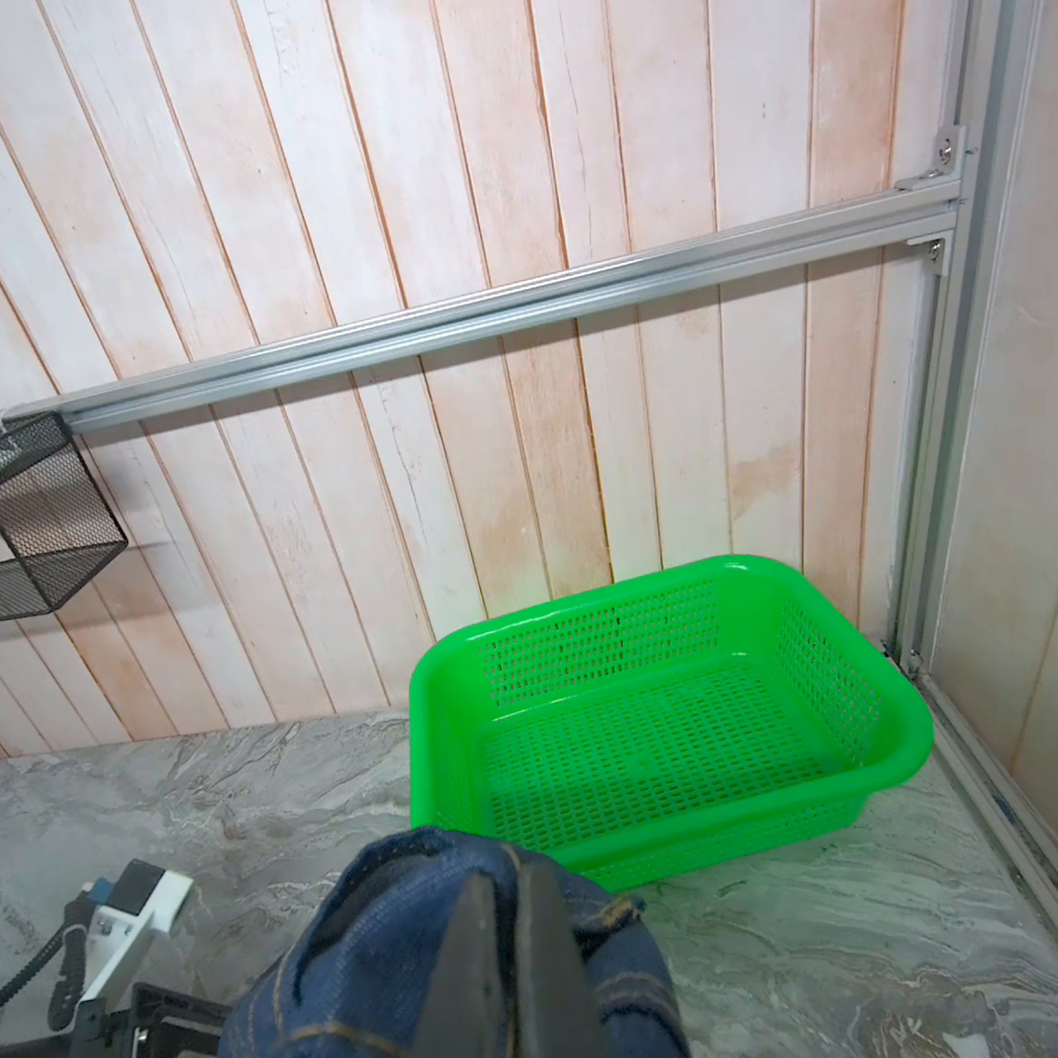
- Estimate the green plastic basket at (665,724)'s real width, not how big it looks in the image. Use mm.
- 247 mm
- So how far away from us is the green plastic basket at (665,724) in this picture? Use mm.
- 586 mm
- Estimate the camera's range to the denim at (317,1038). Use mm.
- 110 mm
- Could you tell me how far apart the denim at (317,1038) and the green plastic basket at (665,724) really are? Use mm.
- 518 mm
